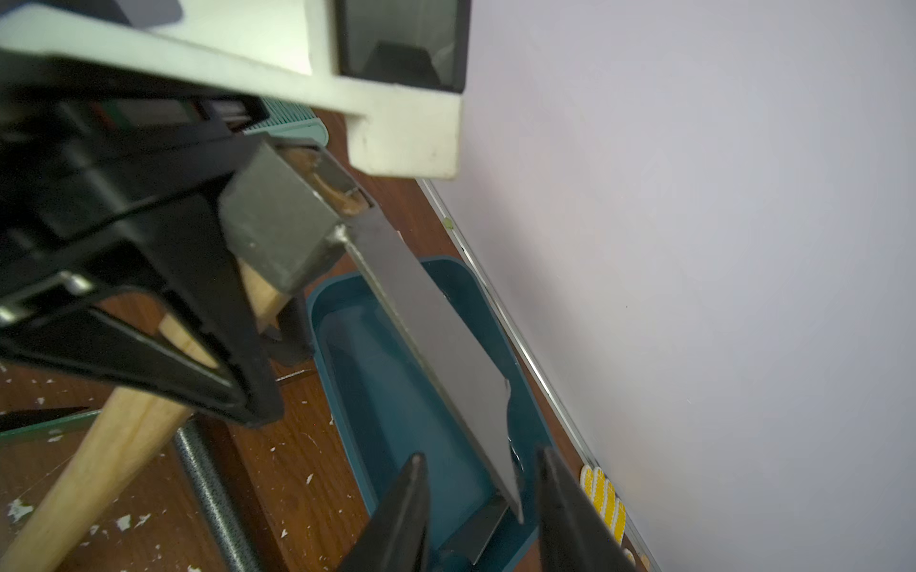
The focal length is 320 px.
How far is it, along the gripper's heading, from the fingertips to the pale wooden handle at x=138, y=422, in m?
0.022 m along the approach axis.
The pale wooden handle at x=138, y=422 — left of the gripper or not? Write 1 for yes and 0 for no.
1
